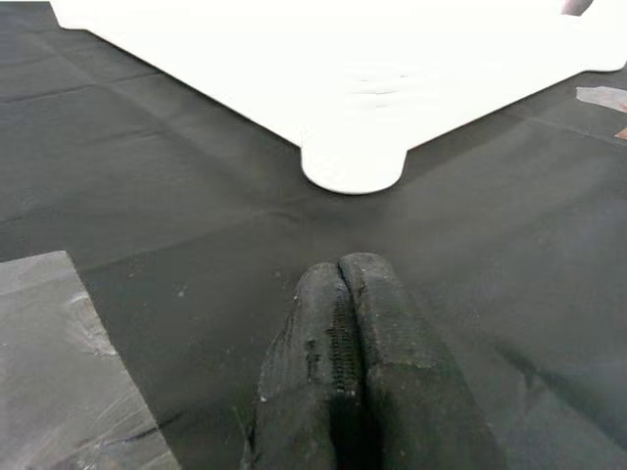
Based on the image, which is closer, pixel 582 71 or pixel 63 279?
pixel 63 279

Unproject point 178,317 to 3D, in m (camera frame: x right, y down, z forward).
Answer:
(-0.041, 0.026, 0.121)

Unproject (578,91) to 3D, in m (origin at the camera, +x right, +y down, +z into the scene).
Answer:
(0.175, -0.092, 0.261)

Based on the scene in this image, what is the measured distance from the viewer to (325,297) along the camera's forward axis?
0.073 m

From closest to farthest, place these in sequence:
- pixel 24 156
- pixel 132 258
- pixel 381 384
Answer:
1. pixel 381 384
2. pixel 132 258
3. pixel 24 156

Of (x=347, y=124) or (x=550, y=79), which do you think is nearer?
(x=347, y=124)

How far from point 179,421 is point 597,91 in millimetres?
324

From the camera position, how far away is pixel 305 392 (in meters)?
0.056

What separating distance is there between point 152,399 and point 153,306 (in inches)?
1.31

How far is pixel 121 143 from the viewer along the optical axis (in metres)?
0.208

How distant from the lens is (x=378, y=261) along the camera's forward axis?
87 millimetres

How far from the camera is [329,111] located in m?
0.145

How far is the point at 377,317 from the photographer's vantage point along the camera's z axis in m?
0.066

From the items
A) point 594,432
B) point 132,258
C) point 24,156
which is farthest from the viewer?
point 24,156

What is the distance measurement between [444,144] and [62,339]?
18.0 centimetres

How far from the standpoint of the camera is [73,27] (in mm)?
346

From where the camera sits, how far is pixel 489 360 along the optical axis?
0.339ft

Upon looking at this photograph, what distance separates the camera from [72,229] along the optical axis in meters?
0.152

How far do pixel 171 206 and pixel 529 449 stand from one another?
147 millimetres

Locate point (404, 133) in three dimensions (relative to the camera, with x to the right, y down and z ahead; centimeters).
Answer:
(3.6, -3.9, 16.1)

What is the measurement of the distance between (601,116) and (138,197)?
28.2 cm

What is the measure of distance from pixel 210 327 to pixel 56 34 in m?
0.356

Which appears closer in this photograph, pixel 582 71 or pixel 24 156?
pixel 24 156
